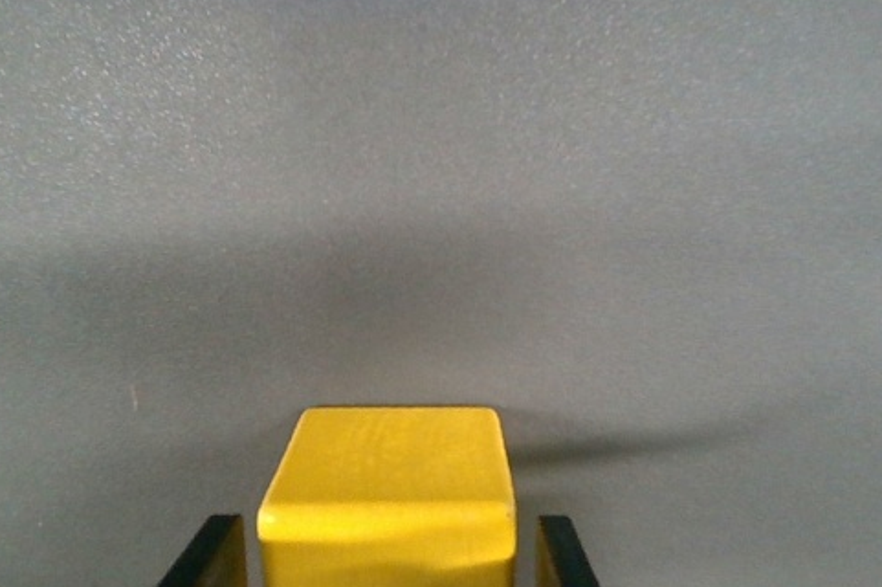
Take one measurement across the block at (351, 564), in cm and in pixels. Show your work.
Physical size ≈ 4.7 cm
Edges: (263, 564), (514, 564)
Apparent size = 514 - 263 = 251 px
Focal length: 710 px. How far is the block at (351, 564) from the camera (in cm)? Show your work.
Depth = focal length · physical size / apparent size = 710 · 4.7 / 251 = 13.3 cm
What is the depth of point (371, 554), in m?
0.131
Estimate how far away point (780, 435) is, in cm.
17.8
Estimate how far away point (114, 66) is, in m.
0.160
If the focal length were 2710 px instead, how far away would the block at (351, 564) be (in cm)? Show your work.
Depth = focal length · physical size / apparent size = 2710 · 4.7 / 251 = 50.7 cm
